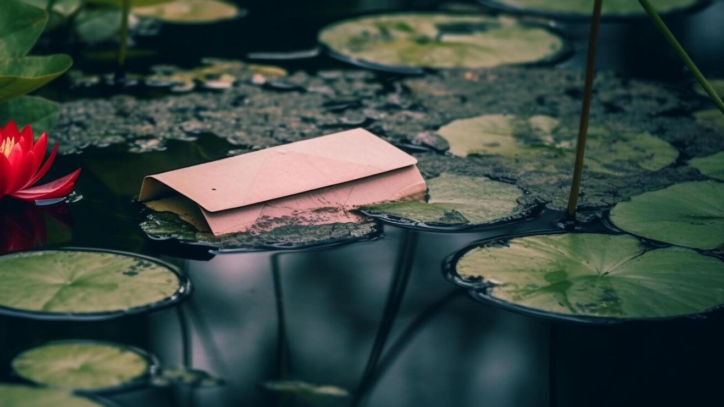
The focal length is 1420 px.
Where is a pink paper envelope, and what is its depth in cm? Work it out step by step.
Location: (288, 182)
Edges: (138, 199), (416, 168)
Apparent size = sqrt((416 - 138)**2 + (199 - 168)**2) = 280 px
Real size ~ 19.8 cm
Distance = focal length * real size / apparent size = 1420 * 19.8 / 280 = 100.4 cm
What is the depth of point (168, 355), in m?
0.856
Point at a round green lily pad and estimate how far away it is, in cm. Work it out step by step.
Location: (438, 41)
Edges: (318, 39), (563, 43)
Apparent size = sqrt((563 - 318)**2 + (43 - 39)**2) = 245 px
Real size ~ 23.3 cm
Distance = focal length * real size / apparent size = 1420 * 23.3 / 245 = 135.0 cm
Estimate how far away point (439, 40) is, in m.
1.348
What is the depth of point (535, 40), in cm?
135.2
